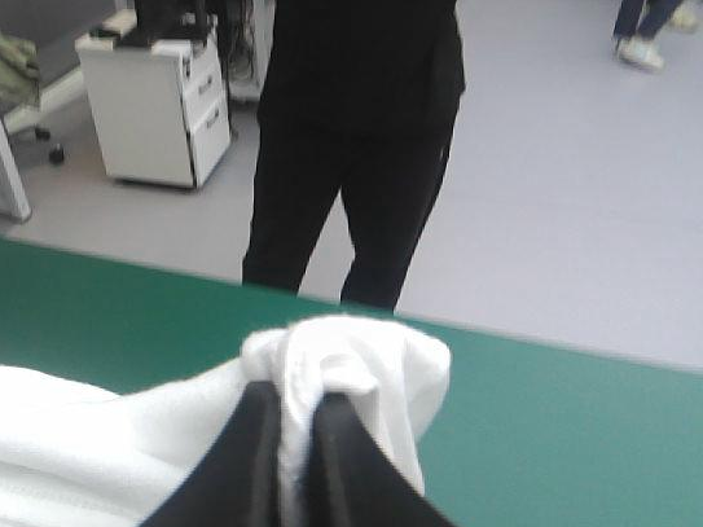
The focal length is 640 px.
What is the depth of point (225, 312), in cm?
87.2
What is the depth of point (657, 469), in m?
0.65
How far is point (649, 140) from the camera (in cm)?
291.1
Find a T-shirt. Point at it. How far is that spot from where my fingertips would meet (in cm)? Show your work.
Where the fingertips would meet: at (294, 426), depth ≈ 12.2 cm
T-shirt: at (364, 62), depth ≈ 104.8 cm
Ahead = object depth - fingertip depth = 104.8 - 12.2 = 92.6 cm
Right of the fingertips ≈ 12.5 cm
Down from the fingertips ≈ -35.2 cm
Straight-line distance = sqrt(ahead^2 + right^2 + down^2) = sqrt(92.6^2 + 12.5^2 + (-35.2)^2) = 99.9 cm
